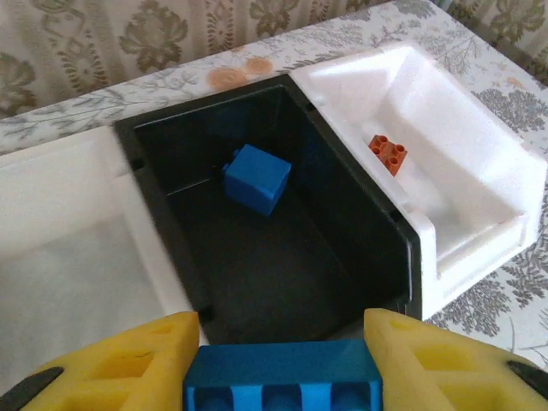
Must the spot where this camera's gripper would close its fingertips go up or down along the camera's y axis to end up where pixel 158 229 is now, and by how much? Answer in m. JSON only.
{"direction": "up", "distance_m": 0.023}

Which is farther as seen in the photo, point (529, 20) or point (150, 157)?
point (529, 20)

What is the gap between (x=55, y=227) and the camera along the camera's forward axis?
0.726 feet

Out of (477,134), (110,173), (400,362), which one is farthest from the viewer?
(477,134)

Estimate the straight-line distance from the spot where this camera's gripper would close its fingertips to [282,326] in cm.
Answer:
13.4

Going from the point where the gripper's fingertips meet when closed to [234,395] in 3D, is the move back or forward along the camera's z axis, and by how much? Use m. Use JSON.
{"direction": "back", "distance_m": 0.025}

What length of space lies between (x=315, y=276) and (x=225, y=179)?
0.096m

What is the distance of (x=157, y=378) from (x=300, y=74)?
0.214 meters

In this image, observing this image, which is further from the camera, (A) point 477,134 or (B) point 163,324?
(A) point 477,134

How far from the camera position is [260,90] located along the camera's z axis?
0.220m

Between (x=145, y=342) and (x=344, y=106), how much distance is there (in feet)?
0.831

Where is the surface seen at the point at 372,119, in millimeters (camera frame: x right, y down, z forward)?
(92, -84, 322)

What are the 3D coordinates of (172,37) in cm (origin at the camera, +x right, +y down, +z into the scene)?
(-10.3, -16.7, 32.8)

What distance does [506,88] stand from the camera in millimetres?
387

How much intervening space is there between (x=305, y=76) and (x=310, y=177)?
7.0cm

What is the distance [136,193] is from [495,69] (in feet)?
1.448

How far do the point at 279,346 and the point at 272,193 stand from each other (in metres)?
0.157

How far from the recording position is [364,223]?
203mm

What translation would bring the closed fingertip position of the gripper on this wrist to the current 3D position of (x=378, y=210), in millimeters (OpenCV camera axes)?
(55, -32, 93)

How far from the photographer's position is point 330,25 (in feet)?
1.330

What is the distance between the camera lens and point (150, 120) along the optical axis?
19.4cm

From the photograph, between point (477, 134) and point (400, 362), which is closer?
point (400, 362)

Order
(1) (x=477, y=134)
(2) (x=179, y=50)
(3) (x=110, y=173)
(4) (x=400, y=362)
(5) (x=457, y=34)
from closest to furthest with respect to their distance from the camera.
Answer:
1. (4) (x=400, y=362)
2. (3) (x=110, y=173)
3. (1) (x=477, y=134)
4. (2) (x=179, y=50)
5. (5) (x=457, y=34)

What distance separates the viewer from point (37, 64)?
0.904 feet

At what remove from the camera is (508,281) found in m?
0.261

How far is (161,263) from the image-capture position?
154 millimetres

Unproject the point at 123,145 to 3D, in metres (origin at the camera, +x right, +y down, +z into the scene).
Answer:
(-0.085, -0.033, 0.183)
